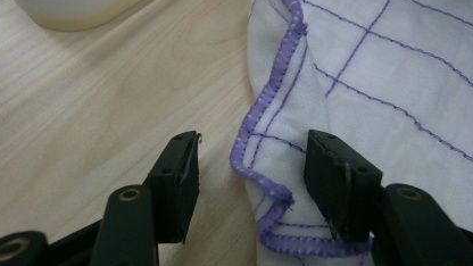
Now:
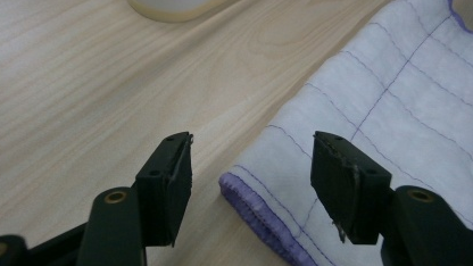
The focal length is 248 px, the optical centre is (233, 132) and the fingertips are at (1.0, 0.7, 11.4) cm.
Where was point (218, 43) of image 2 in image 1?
[134, 51]
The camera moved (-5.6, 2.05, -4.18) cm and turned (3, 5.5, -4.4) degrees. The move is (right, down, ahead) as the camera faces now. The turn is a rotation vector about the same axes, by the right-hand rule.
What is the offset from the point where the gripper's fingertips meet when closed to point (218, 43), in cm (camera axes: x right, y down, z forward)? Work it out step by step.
Same point in image 1: (134, 51)
Lens distortion: small
Corrected for the turn = (134, 51) rotated by (-3, -5.5, 4.4) degrees = (114, 54)
Disparity in x = 114 − 218 = -104 px
Pixels from centre = 114 − 233 = -119 px
Depth = (focal length × move right − pixels from centre × move ahead) / disparity = (248 × (-5.6) − (-119) × (-4.18)) / (-104) = (-1388.8 − 497.42) / (-104) = -1886.22 / (-104) = 18.1 cm
Right of the camera = (x − centre x) × depth / focal length = (218 − 233) × 18.1 / 248 = -1.1 cm
Down from the camera = (y − centre y) × depth / focal length = (43 − 132) × 18.1 / 248 = -6.5 cm
From the fingertips = (right, down, depth) − fingertips = (-1.1, -6.5, 18.1) − (1.0, 0.7, 11.4) = (-2.1, -7.2, 6.7) cm
Between the fingers? no
